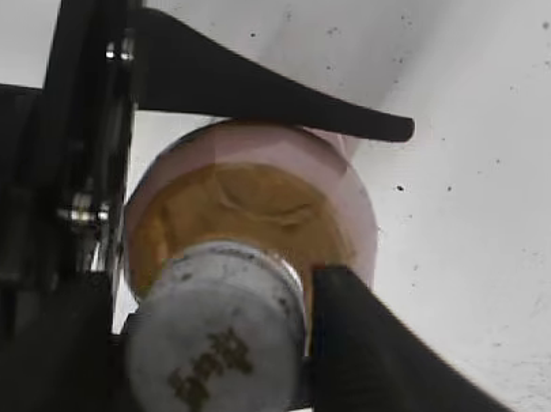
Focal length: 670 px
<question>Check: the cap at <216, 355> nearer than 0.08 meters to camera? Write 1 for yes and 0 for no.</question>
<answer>0</answer>
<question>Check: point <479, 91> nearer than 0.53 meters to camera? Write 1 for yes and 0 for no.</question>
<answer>1</answer>
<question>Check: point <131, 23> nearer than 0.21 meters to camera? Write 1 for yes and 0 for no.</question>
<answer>1</answer>
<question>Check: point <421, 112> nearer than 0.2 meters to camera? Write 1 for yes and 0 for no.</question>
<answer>0</answer>
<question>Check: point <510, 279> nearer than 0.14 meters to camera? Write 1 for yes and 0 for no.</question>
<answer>0</answer>
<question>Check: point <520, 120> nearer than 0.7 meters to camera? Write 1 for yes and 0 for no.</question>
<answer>1</answer>
